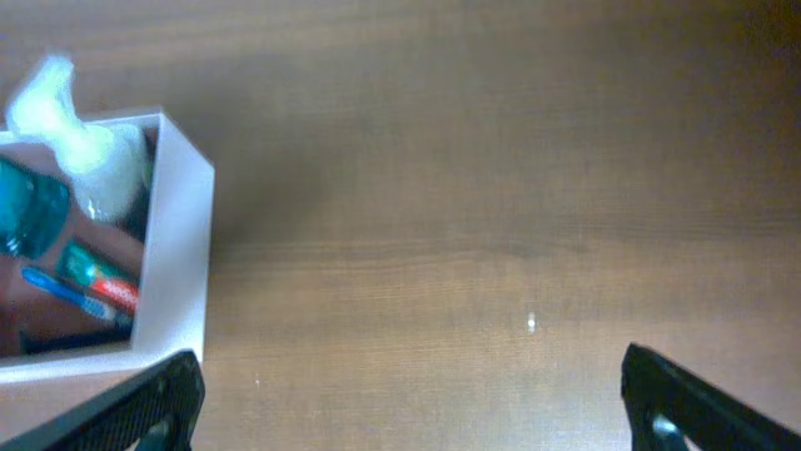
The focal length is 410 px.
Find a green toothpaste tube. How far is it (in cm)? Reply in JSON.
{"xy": [84, 268], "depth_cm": 36.8}
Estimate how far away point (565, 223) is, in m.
0.378
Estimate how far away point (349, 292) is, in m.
0.363
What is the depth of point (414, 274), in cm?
36.7
